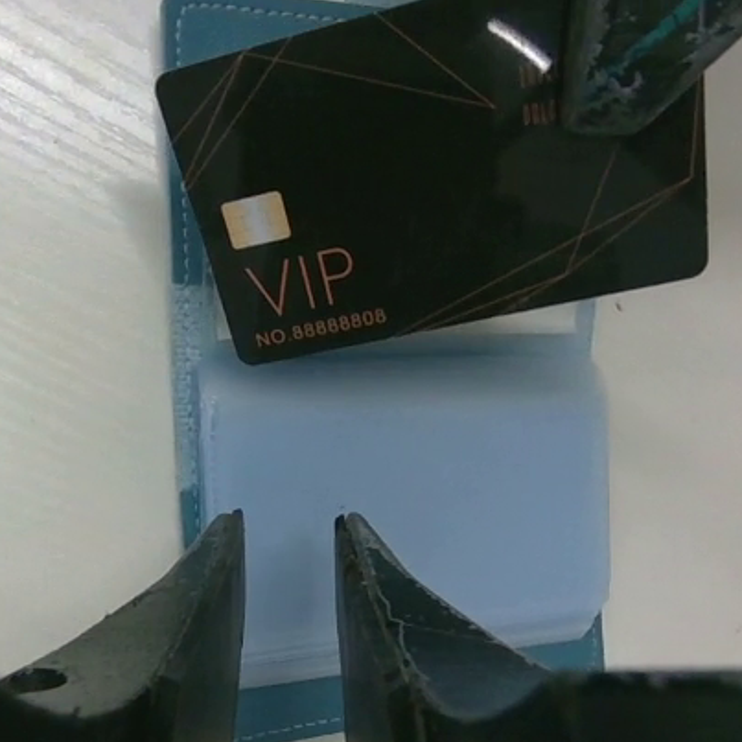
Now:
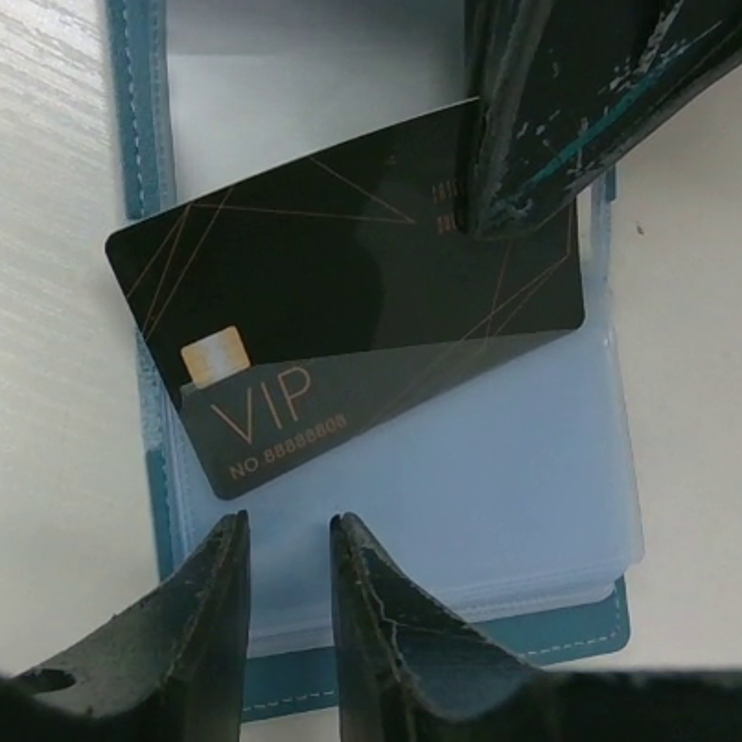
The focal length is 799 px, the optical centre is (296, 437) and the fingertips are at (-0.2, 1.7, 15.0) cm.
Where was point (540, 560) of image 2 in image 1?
[526, 594]
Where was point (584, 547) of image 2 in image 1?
[561, 582]
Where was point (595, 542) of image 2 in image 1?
[572, 577]
